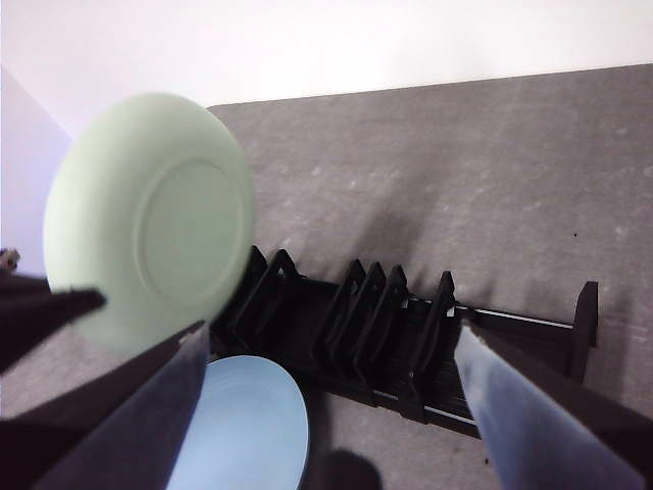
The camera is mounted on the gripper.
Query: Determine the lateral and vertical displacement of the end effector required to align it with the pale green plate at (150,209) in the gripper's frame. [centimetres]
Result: The sideways and vertical offset from the gripper's axis to the pale green plate at (150,209) is 12.9 centimetres left and 2.3 centimetres down.
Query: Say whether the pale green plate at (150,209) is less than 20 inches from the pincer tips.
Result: yes
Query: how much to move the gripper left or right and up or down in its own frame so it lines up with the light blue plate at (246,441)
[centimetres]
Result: The gripper should go 8.6 centimetres left and 27.4 centimetres down.
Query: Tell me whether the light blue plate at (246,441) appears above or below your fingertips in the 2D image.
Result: The light blue plate at (246,441) appears below the fingertips in the 2D image.
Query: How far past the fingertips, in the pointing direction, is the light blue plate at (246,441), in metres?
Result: Roughly 0.238 metres.
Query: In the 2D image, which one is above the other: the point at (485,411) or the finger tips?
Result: The finger tips appear above the point at (485,411) in the 2D image.
